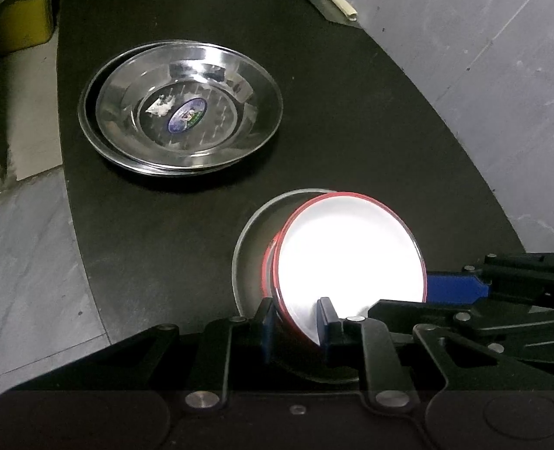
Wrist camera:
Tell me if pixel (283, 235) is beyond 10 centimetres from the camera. Yes.
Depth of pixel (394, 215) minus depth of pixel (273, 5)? About -25.3 centimetres.
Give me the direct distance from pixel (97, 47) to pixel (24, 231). About 86.3 centimetres.
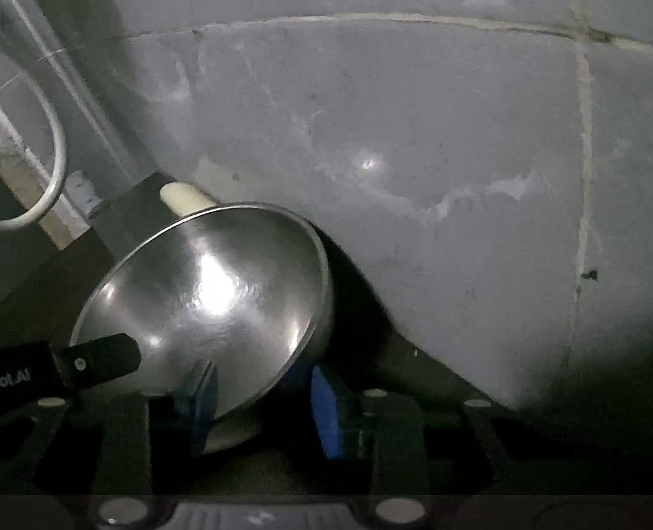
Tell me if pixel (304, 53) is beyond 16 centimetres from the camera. No.
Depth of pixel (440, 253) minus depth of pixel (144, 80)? About -10.7 centimetres.
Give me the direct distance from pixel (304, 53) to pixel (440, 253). About 6.5 centimetres.
